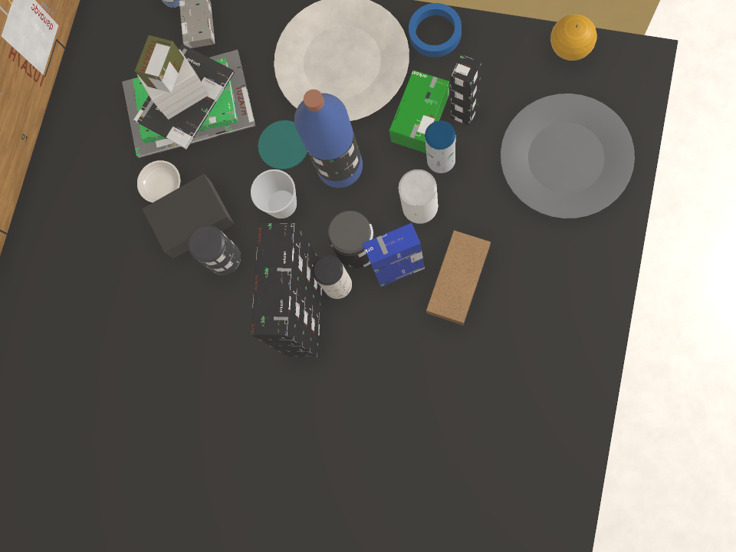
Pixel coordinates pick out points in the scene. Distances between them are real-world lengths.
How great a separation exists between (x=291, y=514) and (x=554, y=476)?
46.1cm

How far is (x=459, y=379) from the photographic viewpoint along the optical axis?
149.8cm

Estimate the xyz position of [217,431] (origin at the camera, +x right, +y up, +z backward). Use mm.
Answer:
(-272, -280, -1522)

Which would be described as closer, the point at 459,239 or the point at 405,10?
the point at 459,239

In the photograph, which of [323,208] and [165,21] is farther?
[165,21]

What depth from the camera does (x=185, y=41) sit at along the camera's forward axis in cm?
166.1

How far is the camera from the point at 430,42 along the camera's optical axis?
1637mm

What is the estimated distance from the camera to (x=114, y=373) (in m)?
1.56

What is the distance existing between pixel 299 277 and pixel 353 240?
148 millimetres

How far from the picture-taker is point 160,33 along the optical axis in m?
1.70

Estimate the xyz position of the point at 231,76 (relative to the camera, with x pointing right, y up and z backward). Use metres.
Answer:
(-0.263, 0.385, -1.629)

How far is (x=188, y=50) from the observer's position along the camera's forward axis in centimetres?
163.9

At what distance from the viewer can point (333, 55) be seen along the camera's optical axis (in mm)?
1648

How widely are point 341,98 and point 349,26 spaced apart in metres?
0.15

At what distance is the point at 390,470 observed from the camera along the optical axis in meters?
1.48

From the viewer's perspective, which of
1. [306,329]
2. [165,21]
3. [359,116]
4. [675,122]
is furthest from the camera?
[675,122]

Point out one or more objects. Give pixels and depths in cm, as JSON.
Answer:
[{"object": "bottle", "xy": [329, 138], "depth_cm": 136.2}]

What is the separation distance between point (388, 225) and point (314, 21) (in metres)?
0.44
